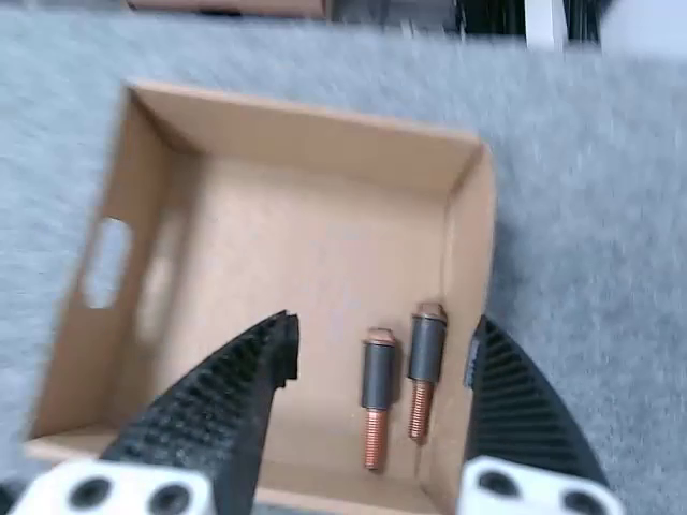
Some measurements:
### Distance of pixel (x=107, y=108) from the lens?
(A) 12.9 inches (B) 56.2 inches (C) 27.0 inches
A

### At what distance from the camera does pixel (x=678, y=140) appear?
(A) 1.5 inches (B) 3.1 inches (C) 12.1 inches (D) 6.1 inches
C

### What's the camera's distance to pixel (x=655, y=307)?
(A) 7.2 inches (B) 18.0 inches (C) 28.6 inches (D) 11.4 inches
D

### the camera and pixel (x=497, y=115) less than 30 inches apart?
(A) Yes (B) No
A

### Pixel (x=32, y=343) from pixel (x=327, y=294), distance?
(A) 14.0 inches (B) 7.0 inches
B

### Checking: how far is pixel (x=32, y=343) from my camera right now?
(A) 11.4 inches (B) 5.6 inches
A

